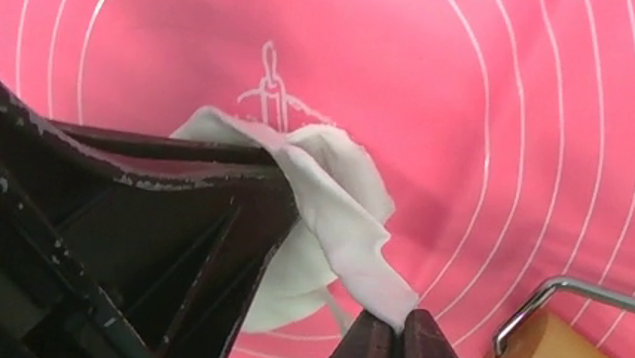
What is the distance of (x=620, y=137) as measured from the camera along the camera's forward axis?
190 mm

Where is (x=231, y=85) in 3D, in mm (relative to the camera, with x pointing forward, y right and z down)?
(223, -27, -30)

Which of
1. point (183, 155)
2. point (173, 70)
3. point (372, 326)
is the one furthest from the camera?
point (173, 70)

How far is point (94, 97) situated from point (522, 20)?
14.7cm

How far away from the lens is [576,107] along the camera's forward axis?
19.2 centimetres

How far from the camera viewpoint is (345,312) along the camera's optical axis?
23.2 centimetres

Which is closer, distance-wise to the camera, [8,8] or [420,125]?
[420,125]

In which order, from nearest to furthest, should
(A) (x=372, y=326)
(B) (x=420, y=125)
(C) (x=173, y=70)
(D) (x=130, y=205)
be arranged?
1. (A) (x=372, y=326)
2. (D) (x=130, y=205)
3. (B) (x=420, y=125)
4. (C) (x=173, y=70)

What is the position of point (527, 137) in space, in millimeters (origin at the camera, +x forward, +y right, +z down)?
(198, 66, -13)

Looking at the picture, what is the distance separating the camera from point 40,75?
9.61 inches

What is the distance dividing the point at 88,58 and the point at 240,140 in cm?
6.2

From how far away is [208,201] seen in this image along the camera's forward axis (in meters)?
0.17

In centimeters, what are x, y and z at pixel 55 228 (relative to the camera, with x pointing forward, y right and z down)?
(13.0, -4.9, 1.0)

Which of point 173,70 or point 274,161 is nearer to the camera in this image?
point 274,161

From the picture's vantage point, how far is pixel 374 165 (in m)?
0.21

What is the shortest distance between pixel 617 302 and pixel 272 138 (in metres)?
0.12

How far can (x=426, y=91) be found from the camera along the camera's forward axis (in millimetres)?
204

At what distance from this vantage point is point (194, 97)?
229 mm

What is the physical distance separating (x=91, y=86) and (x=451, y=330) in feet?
0.50

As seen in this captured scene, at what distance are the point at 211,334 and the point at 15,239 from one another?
69 mm

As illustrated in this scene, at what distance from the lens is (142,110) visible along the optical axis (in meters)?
0.24
